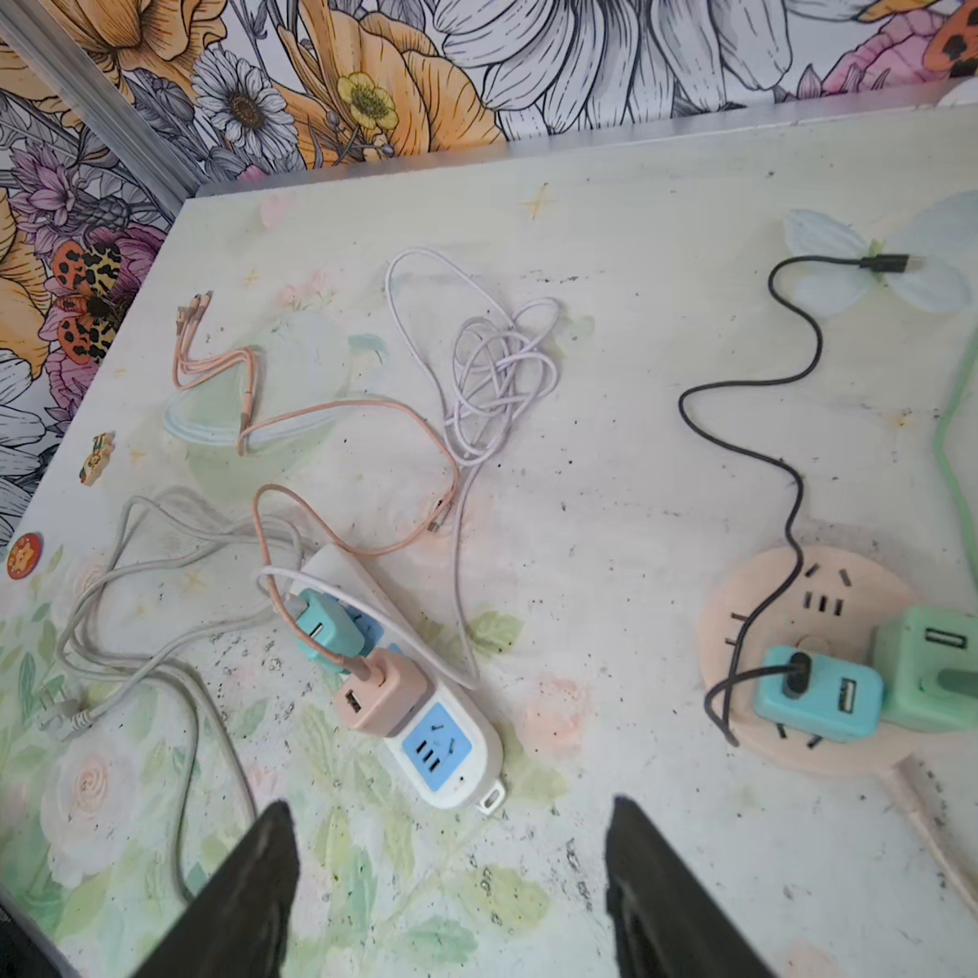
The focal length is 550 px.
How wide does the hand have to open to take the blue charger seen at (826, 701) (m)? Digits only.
0.029

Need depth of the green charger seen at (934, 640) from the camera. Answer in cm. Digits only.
20.9

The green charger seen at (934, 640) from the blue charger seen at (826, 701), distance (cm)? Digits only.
4.5

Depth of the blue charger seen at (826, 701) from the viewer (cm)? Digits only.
21.5

